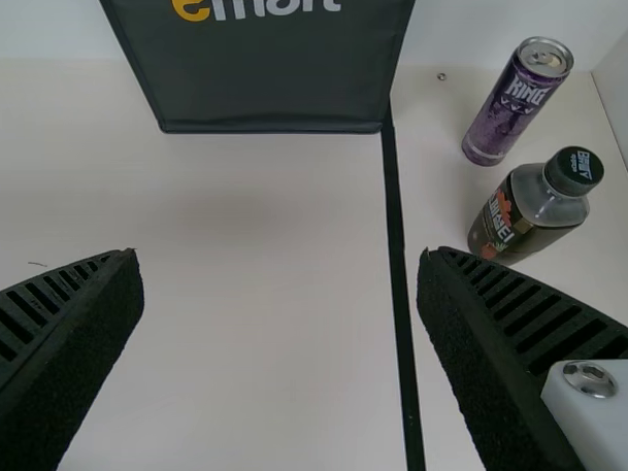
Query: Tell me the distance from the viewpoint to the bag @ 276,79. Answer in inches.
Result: Approximately 17.5 inches
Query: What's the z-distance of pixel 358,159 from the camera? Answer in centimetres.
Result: Approximately 52.1 centimetres
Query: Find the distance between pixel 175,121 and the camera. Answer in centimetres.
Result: Approximately 51.1 centimetres
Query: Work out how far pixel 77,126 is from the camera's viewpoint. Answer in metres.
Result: Approximately 0.529 metres
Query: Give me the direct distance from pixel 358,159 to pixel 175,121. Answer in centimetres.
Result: Approximately 23.8 centimetres
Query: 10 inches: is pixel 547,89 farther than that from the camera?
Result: Yes
